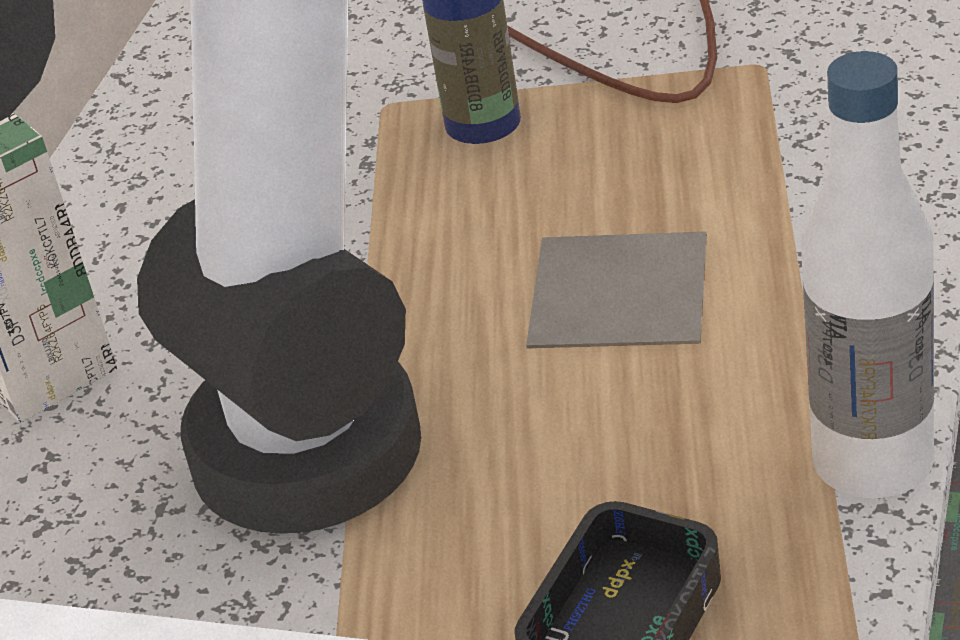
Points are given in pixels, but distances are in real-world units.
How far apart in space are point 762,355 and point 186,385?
316 mm

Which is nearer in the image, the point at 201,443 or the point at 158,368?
the point at 201,443

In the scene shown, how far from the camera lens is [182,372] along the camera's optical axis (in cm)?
120.7

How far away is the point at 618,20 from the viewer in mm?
1422

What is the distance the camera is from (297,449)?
108.9cm

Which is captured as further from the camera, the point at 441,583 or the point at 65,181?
the point at 65,181

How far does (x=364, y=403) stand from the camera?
107.5 centimetres

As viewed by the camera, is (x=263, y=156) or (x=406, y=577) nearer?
(x=263, y=156)

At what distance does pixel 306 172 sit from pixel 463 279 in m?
0.246

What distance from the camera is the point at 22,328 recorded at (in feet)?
3.814

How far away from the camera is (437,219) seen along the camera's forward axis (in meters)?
1.282

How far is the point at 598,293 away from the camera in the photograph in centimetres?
120.6

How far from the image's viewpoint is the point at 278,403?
1036mm

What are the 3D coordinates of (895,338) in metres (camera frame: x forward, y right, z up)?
(0.996, 0.191, -0.009)

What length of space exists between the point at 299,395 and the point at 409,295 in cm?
20.0

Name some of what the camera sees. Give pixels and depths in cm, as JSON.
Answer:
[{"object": "bottle", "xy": [868, 295], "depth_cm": 97.8}]

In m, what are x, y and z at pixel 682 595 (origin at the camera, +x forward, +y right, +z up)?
(0.996, 0.093, -0.127)

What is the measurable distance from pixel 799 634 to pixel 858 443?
0.328ft
